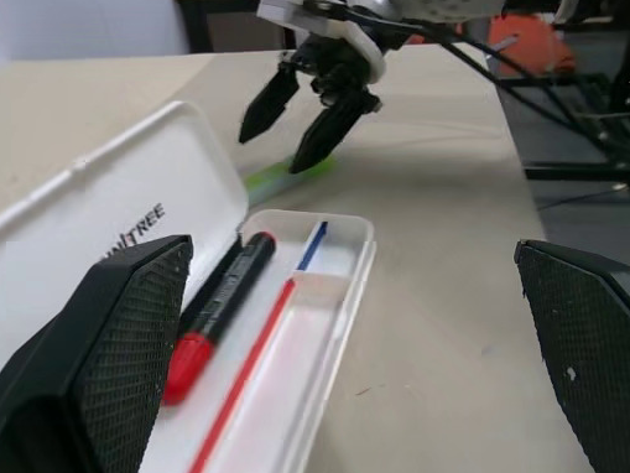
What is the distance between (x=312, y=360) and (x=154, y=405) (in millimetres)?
168

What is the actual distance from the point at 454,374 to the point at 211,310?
0.126 m

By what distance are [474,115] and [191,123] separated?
32.5 centimetres

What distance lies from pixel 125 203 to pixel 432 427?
16.9cm

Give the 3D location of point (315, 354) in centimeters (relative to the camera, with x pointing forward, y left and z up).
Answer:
(24.6, 0.0, -5.9)

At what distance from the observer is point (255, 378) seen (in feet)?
0.772

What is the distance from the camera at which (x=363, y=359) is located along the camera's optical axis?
242mm

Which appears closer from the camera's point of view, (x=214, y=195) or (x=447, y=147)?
(x=214, y=195)

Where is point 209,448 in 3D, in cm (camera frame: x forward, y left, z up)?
(20.4, 4.4, -8.9)

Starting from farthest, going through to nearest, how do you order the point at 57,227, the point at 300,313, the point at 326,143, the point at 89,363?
1. the point at 326,143
2. the point at 300,313
3. the point at 57,227
4. the point at 89,363

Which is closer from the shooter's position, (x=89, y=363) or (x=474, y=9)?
(x=89, y=363)

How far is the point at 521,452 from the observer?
0.194 metres

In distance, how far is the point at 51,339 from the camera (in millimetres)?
63

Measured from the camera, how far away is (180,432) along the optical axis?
213 mm

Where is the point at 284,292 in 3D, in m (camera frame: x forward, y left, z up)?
(0.277, 0.018, -0.032)

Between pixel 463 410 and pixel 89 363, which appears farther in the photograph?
pixel 463 410

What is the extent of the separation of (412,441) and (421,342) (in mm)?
56

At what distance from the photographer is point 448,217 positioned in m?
0.342

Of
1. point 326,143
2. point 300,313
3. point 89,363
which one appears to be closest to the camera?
point 89,363

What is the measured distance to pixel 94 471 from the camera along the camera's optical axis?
6.3 cm

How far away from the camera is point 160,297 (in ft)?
0.276

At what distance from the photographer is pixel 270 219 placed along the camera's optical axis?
0.337 metres

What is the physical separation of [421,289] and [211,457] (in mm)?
144
